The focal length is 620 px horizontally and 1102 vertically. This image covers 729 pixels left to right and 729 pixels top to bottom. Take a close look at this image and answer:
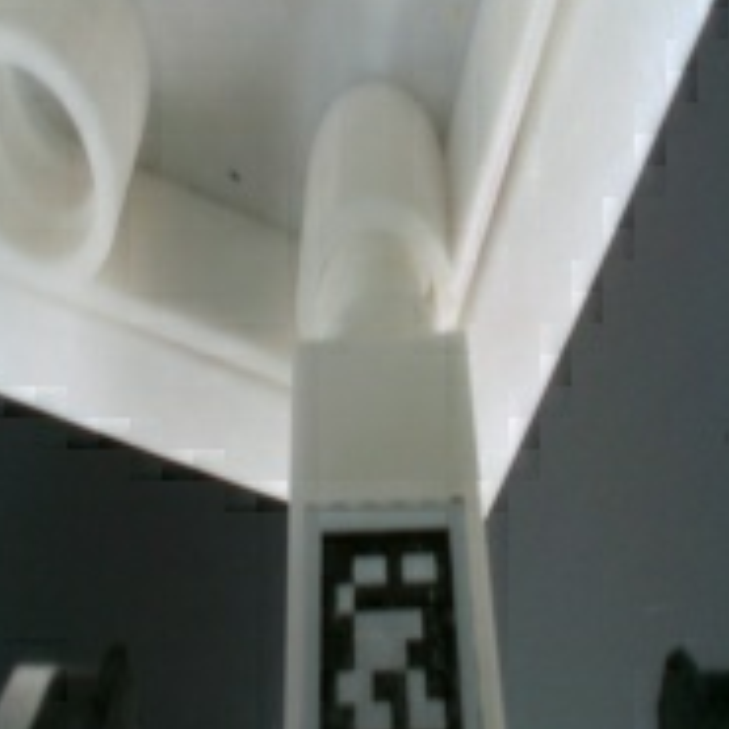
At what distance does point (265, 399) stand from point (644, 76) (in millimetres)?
82

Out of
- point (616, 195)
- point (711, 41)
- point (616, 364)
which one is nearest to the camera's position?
point (616, 195)

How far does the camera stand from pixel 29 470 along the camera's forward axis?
0.189 metres

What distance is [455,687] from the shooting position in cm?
7.2

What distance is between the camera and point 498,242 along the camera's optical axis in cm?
11.9

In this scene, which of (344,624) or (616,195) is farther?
(616,195)

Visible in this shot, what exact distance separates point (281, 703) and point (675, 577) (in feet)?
0.470

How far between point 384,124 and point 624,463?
103 millimetres

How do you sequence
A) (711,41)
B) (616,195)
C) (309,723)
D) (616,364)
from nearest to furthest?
(309,723)
(616,195)
(711,41)
(616,364)

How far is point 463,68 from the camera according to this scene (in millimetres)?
132

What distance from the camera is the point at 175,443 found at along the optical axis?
0.141 m

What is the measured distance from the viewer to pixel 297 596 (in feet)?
0.246

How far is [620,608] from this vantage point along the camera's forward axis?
0.212 metres

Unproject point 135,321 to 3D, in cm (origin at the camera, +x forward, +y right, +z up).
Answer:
(12.9, -4.7, 0.5)

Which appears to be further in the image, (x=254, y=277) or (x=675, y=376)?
(x=675, y=376)

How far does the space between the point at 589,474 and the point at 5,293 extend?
154 mm

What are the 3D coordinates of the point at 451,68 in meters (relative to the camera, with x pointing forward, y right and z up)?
(0.132, 0.018, 0.035)

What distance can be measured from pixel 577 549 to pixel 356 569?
144 mm

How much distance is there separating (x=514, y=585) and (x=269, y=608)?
3.31 inches

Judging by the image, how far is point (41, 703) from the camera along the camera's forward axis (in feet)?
0.228

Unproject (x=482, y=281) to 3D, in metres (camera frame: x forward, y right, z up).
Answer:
(0.123, 0.023, 0.009)

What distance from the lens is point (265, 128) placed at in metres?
0.138

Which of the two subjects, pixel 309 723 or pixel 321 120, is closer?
pixel 309 723
